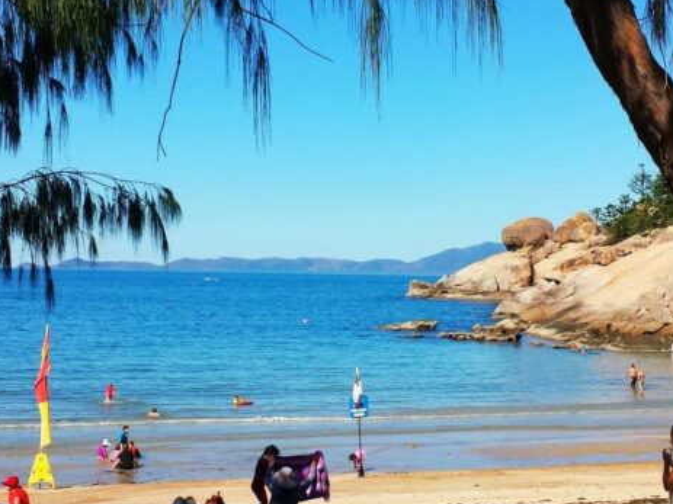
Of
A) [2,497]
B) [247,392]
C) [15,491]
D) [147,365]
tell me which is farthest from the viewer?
[147,365]

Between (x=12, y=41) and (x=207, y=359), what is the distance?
49.1m

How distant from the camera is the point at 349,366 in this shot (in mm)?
48782

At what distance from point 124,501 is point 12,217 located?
12889mm

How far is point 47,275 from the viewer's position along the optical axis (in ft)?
17.9

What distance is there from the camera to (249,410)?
33.5 metres

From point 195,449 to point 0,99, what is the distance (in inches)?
827

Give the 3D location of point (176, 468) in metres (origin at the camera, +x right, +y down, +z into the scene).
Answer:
(-2.91, 3.95, 22.45)

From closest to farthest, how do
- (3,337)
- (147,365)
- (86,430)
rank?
(86,430) < (147,365) < (3,337)

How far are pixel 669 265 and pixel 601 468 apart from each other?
33.0 meters

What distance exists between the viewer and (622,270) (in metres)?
57.1

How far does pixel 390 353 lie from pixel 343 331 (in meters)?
18.7

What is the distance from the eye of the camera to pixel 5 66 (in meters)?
4.75

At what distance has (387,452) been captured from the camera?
24.0 meters

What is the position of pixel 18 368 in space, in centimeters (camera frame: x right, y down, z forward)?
(-1231, 448, 4753)

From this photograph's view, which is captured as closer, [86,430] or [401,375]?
[86,430]

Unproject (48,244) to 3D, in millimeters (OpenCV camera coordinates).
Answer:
(-1259, -34, 5346)

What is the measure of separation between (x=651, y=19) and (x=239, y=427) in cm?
2547

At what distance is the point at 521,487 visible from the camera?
17.8 m

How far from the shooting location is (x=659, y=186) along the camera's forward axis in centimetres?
7678

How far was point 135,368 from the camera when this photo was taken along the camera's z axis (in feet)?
160

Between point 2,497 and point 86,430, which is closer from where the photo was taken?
point 2,497

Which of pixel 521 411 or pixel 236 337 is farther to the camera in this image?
pixel 236 337
